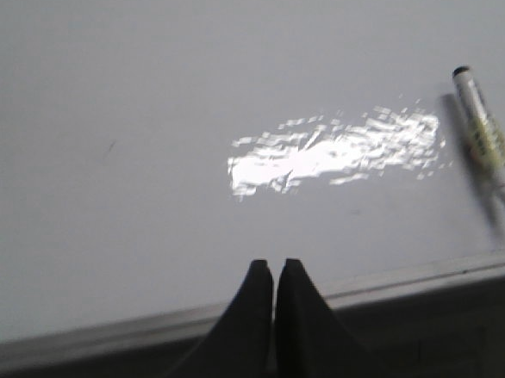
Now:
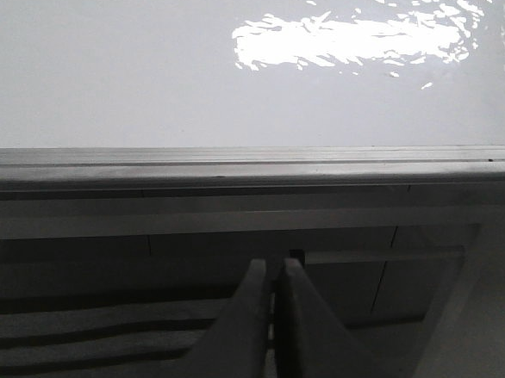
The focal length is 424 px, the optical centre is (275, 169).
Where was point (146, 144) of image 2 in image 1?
[148, 311]
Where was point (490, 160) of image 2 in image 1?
[465, 272]
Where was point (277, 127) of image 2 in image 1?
hidden
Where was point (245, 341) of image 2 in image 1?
on the gripper
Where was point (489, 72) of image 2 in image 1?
[443, 192]
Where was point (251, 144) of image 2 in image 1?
hidden
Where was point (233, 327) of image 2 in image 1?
on the gripper
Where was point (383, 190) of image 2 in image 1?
[373, 318]
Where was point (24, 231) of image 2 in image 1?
out of view
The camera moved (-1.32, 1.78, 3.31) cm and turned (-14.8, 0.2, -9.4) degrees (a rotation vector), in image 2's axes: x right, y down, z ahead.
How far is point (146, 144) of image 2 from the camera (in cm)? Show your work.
Match in image 1: (148, 311)
Lens distortion: small
Without the rotation = (148, 311) rotated by (14.8, -0.2, 9.4) degrees = (140, 176)
Disparity in y = 176 - 144 = 32 px
Pixels from centre = 176 - 169 = 7 px
Depth = (focal length * move down - pixels from centre * move ahead) / disparity = (424 * 1.78 - 7 * 3.31) / 32 = (754.72 - 23.17) / 32 = 731.55 / 32 = 22.9 cm
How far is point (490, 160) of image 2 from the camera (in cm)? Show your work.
Match in image 1: (465, 272)
Lens distortion: small
Without the rotation = (465, 272) rotated by (14.8, -0.2, 9.4) degrees = (446, 189)
Disparity in x = 446 - 490 = -44 px
Pixels from centre = 446 - 275 = 171 px
Depth = (focal length * move right - pixels from centre * move ahead) / disparity = (424 * (-1.32) - 171 * 3.31) / (-44) = (-559.68 - 566.01) / (-44) = -1125.69 / (-44) = 25.6 cm
